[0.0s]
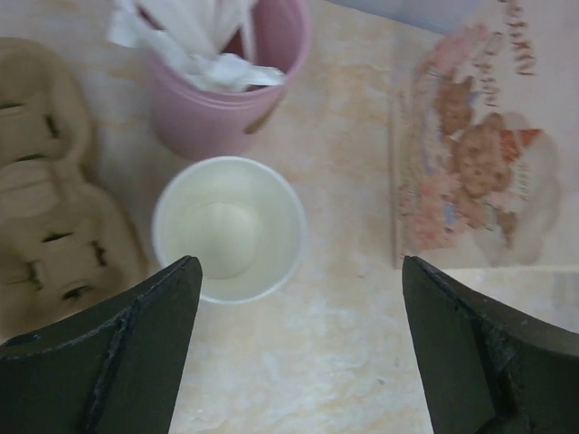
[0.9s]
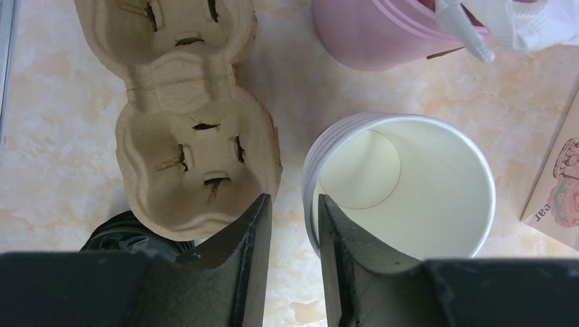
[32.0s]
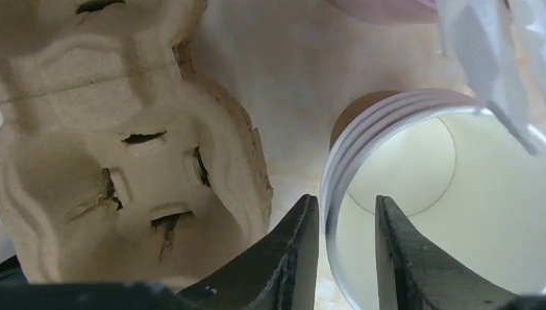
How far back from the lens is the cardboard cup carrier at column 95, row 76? Around 19.0 centimetres
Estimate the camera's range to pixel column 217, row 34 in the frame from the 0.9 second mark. Around 21.8 centimetres
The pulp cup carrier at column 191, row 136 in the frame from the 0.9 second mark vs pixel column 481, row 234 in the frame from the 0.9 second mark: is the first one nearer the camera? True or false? False
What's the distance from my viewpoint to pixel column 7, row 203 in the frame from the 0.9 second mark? Around 28.1 centimetres
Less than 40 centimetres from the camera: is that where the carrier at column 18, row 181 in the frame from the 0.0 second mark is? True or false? True
